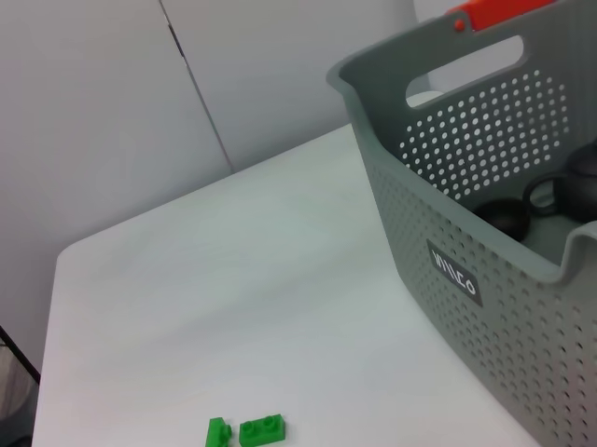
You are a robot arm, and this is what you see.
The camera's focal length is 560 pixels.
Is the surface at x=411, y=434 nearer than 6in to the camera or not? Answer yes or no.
No
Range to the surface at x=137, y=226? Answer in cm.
Depth: 76.2cm.
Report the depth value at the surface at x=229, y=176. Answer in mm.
About 842mm.
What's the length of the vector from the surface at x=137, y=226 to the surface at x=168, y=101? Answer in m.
About 0.176m, straight-line.
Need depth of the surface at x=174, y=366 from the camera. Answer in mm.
Estimated at 500mm.
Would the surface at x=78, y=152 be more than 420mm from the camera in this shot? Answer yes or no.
Yes
